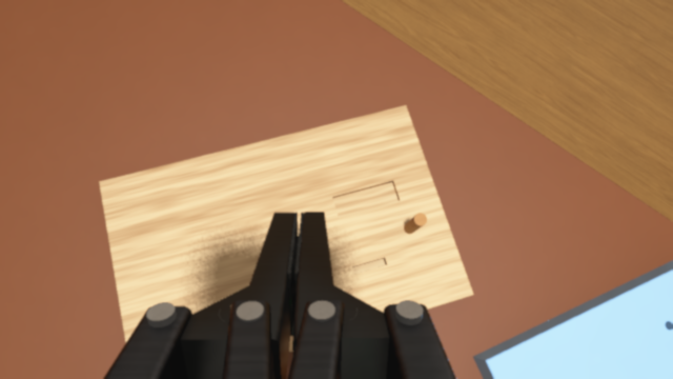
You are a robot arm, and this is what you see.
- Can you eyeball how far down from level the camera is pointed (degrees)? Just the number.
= 75
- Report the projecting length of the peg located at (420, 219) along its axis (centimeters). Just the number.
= 3
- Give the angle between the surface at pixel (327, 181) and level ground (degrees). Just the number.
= 0
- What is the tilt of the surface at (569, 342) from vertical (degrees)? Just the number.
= 90
